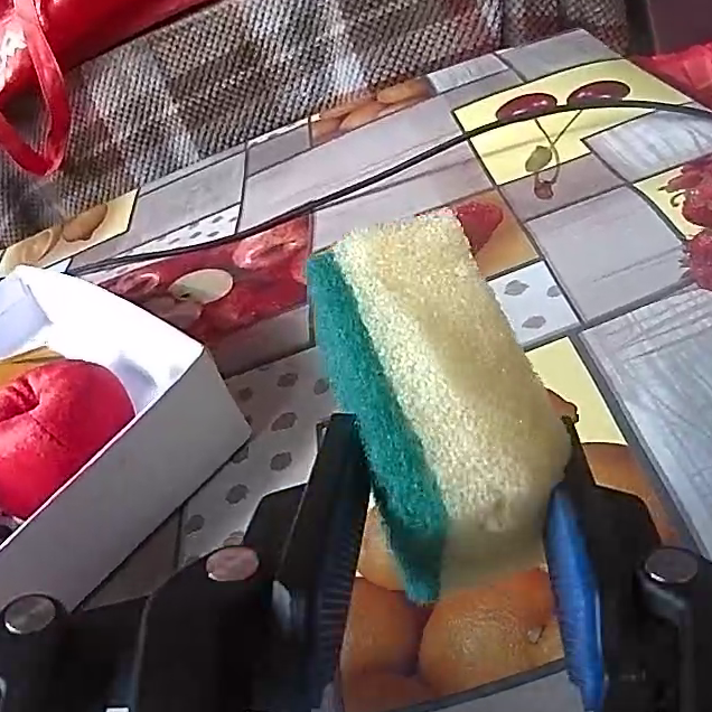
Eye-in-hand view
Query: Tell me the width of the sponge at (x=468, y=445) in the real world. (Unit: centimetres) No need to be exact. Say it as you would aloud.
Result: Three centimetres.
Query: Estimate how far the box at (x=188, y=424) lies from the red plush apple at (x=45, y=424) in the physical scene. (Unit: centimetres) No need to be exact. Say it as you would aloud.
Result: Five centimetres.
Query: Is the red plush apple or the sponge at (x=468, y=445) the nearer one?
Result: The sponge.
